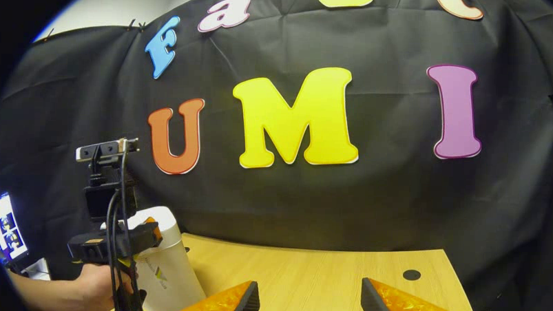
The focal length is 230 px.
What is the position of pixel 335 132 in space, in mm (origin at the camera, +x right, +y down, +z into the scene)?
(155, -73, 580)

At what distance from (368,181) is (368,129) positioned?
0.163 meters

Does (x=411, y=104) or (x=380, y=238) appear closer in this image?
(x=411, y=104)

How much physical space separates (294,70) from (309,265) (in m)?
0.675

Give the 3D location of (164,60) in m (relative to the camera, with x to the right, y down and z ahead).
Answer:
(-0.495, -0.481, 0.783)

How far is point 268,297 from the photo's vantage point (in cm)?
46.7

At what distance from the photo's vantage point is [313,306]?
0.414 m

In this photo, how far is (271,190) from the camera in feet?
2.201

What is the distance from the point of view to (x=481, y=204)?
438 millimetres

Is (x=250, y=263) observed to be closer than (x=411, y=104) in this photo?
No

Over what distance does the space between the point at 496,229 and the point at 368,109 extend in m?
0.621

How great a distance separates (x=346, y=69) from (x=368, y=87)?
86mm

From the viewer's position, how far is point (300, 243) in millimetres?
692

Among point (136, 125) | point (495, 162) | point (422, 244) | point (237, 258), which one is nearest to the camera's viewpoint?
point (495, 162)

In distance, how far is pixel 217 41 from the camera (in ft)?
2.238

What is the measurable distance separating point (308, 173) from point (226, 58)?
1.713 feet

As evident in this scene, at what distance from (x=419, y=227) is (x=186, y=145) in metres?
0.838

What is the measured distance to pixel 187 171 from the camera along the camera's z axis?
0.762 metres

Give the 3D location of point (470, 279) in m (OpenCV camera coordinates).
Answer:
(0.689, 0.485, 0.437)

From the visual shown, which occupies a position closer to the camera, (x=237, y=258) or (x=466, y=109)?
(x=466, y=109)

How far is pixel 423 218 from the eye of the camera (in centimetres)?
53.0

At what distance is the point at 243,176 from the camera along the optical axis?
697mm

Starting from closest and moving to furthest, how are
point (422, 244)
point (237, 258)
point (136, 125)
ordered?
point (422, 244) → point (237, 258) → point (136, 125)
